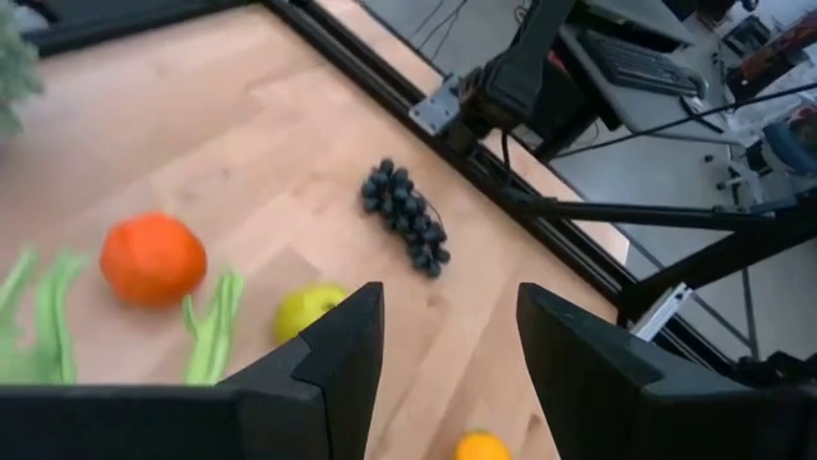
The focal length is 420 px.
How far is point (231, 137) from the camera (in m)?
0.466
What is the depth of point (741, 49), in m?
4.696
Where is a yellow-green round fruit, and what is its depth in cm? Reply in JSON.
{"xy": [304, 306], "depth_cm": 34.2}
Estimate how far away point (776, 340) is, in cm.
264.6
